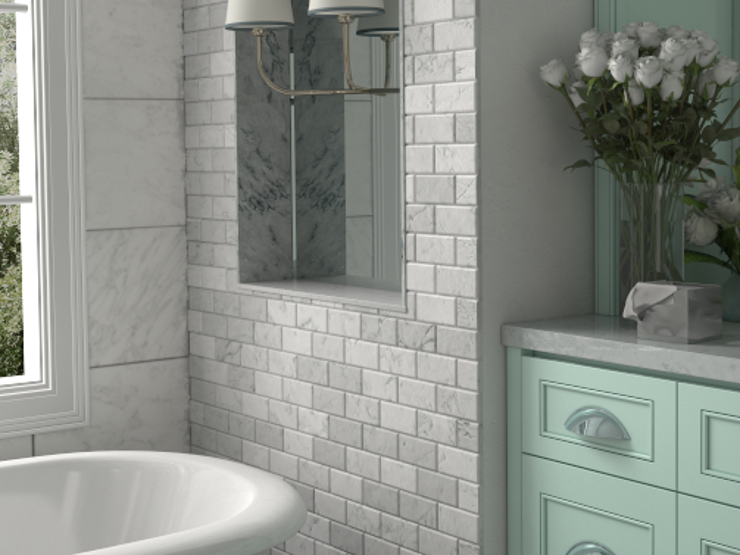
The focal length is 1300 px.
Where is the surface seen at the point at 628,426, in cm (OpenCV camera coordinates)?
(50, 29, 266)

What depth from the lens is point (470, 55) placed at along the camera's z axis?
9.21 ft

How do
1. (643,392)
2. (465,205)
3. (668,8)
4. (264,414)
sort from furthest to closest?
(264,414)
(668,8)
(465,205)
(643,392)

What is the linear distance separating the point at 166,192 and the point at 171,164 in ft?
0.27

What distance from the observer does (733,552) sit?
249 cm

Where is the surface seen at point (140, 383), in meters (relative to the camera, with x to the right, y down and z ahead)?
(-0.66, 0.30, 3.71)

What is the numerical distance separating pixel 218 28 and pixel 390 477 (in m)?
1.33

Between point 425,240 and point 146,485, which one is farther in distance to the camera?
point 146,485

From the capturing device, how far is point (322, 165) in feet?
11.6

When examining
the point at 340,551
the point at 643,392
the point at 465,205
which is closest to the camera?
the point at 643,392

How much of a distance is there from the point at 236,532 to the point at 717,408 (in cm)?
96

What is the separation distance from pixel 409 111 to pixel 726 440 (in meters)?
1.00

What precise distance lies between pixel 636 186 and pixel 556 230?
0.85ft

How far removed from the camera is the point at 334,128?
3.49m

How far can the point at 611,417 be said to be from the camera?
106 inches

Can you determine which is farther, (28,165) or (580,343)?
(28,165)

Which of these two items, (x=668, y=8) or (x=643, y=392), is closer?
(x=643, y=392)

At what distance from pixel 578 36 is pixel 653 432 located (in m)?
0.92

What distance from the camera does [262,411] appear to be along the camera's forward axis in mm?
3523

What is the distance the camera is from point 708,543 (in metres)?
2.53

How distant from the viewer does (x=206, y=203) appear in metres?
3.68

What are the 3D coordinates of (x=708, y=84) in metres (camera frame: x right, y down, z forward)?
(0.69, -0.40, 2.76)

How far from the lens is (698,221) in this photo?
2.91 metres
